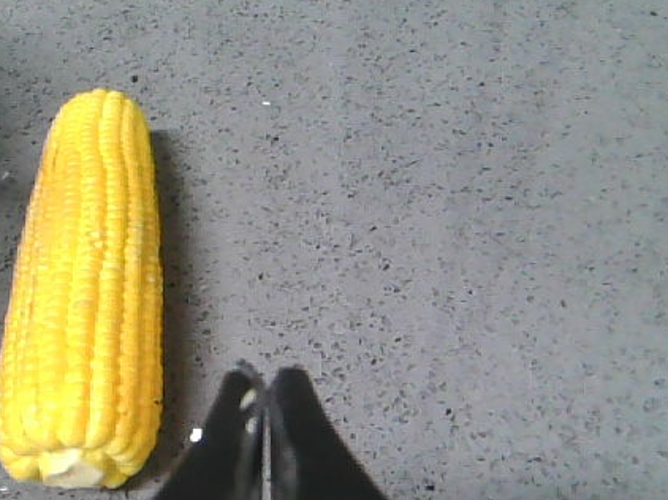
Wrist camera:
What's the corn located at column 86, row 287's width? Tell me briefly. Just about 1.9 inches.
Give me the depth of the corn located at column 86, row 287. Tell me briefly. Roughly 9.8 inches.
